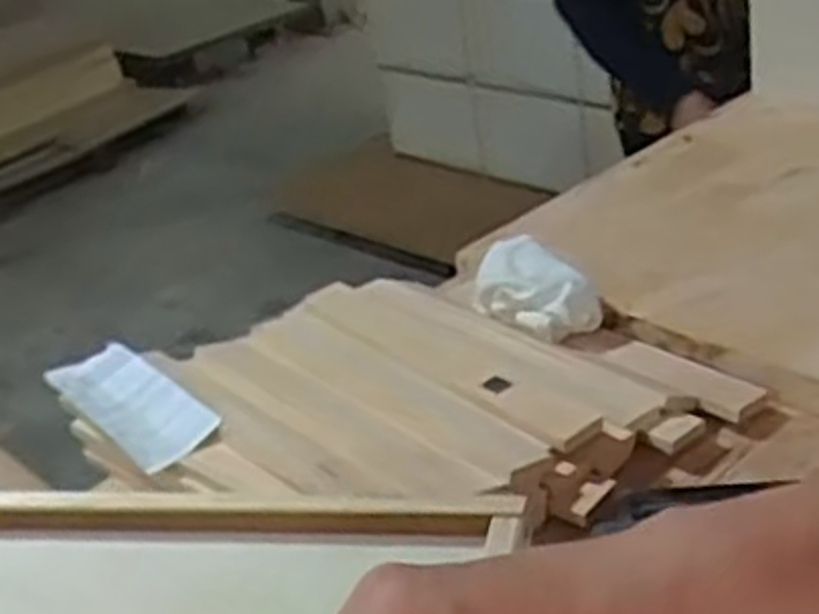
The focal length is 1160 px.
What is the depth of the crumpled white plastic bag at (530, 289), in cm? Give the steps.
Edge pixels: (479, 263), (603, 320)
Real size ~ 12.4 cm
Apparent size = sqrt((603 - 479)**2 + (320 - 263)**2) = 136 px
Distance = focal length * real size / apparent size = 1160 * 12.4 / 136 = 105.8 cm
